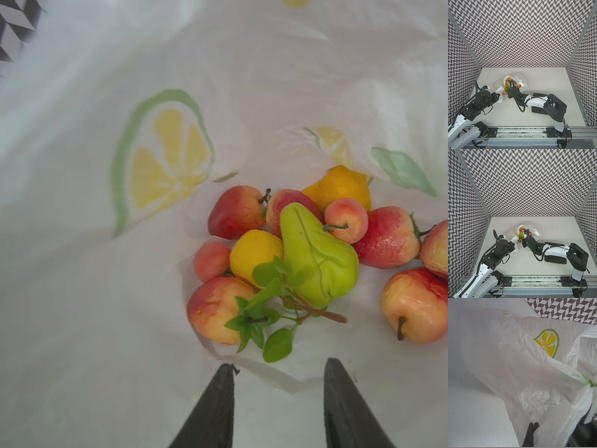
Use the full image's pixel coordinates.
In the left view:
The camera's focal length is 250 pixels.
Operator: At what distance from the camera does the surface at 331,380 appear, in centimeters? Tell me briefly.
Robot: The range from the camera to the surface at 331,380 is 7.7 centimeters.
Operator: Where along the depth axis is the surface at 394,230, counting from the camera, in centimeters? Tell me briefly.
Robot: From where the picture was taken, the surface at 394,230 is about 20.5 centimeters away.
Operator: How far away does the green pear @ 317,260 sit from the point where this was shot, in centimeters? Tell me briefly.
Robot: Looking through the camera, the green pear @ 317,260 is about 18.9 centimeters away.
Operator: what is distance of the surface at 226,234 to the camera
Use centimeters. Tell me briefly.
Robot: The surface at 226,234 is at a depth of 27.4 centimeters.
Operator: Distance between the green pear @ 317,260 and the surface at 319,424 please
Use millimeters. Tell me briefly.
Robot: Going straight from the green pear @ 317,260 to the surface at 319,424 covers 113 millimeters.
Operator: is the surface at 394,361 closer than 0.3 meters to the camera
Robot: yep
